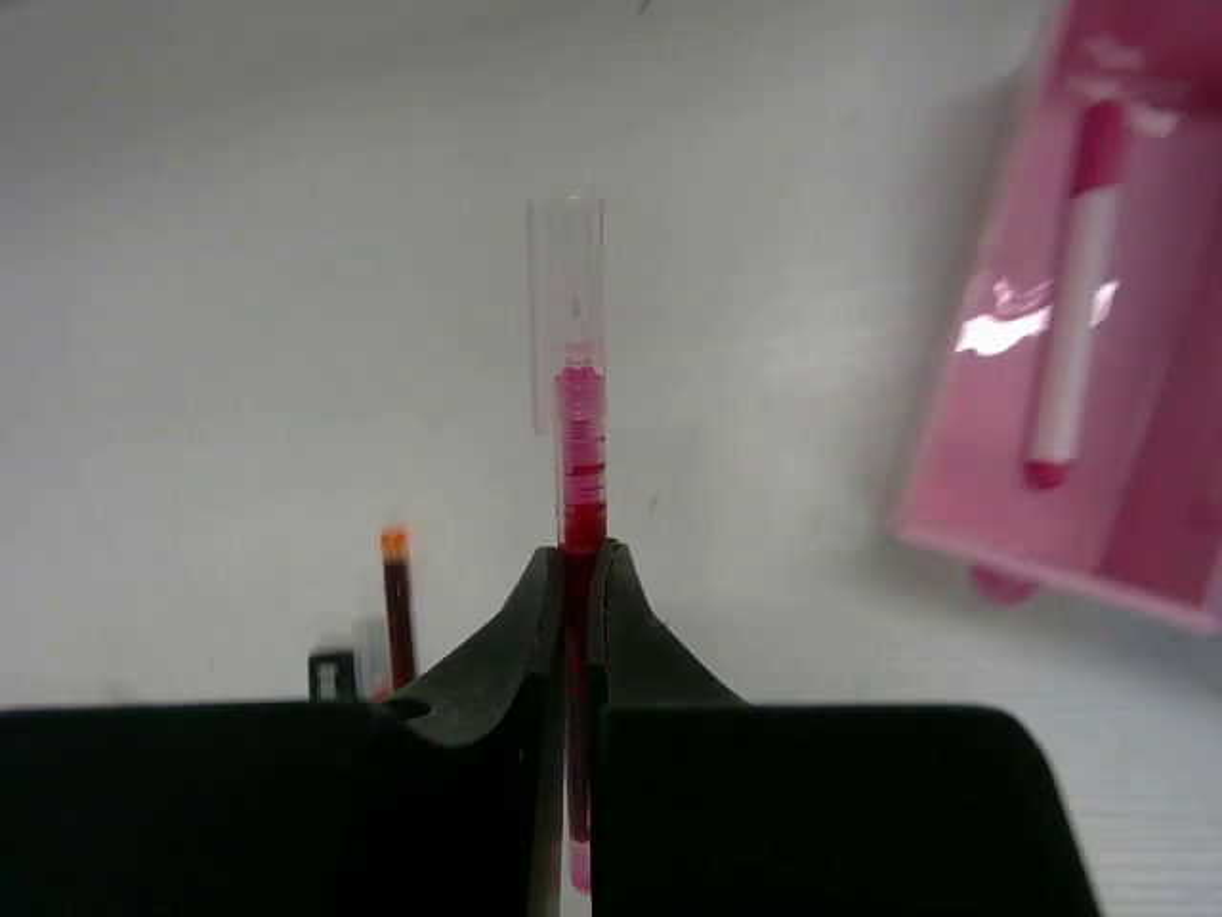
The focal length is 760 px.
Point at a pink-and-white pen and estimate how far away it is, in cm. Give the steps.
Pixel: (1093, 211)
Endpoints: (1047, 487), (1111, 101)
Span in the image = √((1111 − 1047)² + (487 − 101)²) = 391 px
True span ≈ 12.5 cm
Distance = focal length × true span / span in the image = 760 × 12.5 / 391 = 24.3 cm
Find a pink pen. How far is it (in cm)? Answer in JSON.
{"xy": [566, 224], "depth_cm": 29.7}
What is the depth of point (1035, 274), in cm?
24.7
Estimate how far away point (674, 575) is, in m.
0.280
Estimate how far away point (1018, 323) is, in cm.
24.7
